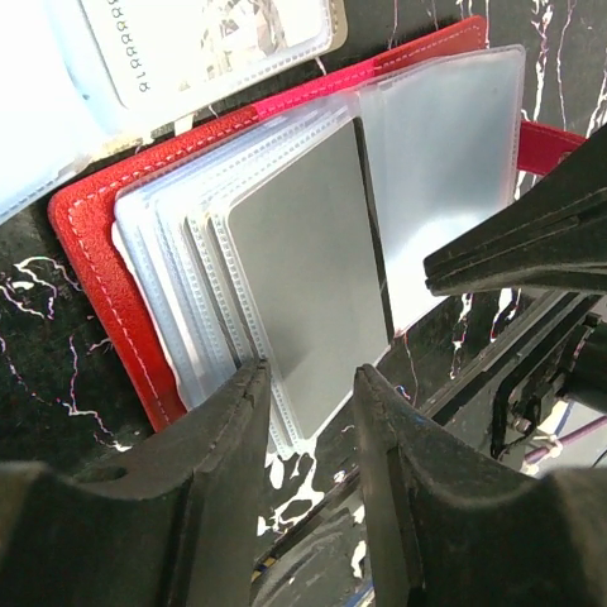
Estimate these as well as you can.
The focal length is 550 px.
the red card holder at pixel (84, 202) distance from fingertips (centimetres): 7.1
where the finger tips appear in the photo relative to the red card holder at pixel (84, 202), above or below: below
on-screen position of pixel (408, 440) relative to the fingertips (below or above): below
